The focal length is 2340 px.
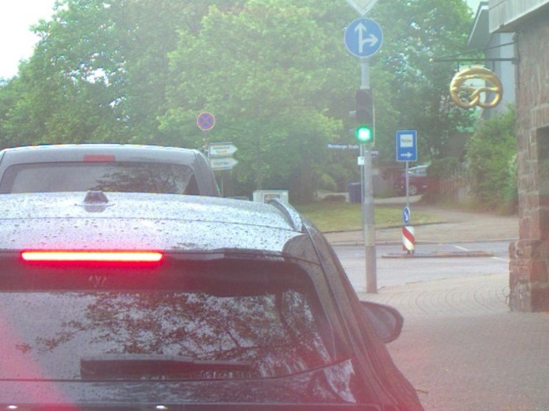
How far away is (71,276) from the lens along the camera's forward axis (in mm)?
5616

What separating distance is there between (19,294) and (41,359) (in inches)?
6.5

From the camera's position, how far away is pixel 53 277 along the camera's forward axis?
18.5 ft

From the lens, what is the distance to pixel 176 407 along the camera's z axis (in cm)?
530

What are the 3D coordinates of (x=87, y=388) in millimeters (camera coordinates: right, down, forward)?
(-425, 415, 5300)

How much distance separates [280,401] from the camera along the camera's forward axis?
535 cm

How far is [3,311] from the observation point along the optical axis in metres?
5.35

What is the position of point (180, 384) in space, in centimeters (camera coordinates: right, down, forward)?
(-21, 40, 529)

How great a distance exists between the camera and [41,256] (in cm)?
526

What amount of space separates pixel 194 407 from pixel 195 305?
23 centimetres

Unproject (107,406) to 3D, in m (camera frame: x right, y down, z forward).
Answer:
(-0.38, 0.45, 5.30)

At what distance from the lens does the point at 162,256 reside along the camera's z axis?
5281mm

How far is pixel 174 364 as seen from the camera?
5.31 meters

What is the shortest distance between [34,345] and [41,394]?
0.12 meters

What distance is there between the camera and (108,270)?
5342 millimetres
